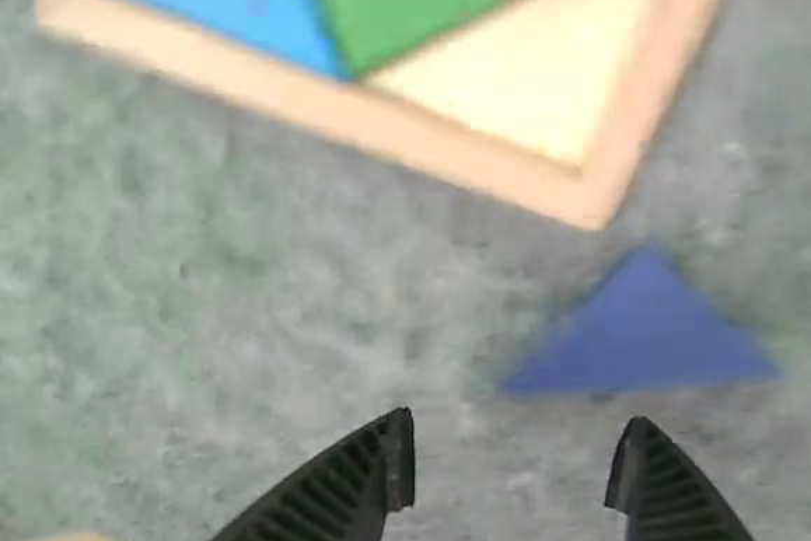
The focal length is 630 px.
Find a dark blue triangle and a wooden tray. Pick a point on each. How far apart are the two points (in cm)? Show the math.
Dark blue triangle: at (636, 338), depth: about 15.7 cm
Wooden tray: at (448, 154), depth: about 13.8 cm
Gap in the image plane: about 6.1 cm
Depth gap = 15.7 - 13.8 = 1.9 cm
Distance = sqrt(gap in the image plane^2 + depth gap^2) = sqrt(6.1^2 + 1.9^2) = 6.4 cm
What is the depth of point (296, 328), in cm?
15.5
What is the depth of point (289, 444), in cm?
16.7
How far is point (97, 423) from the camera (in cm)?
16.3
